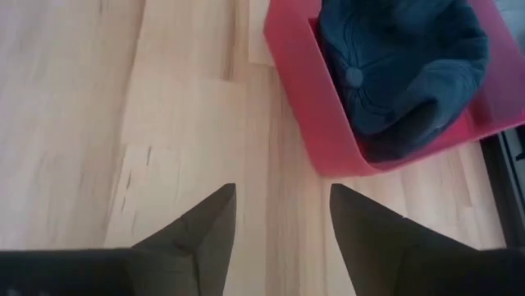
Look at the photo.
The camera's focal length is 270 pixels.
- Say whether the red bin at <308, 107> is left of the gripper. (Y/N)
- N
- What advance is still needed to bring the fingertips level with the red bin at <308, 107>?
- 11.7 centimeters
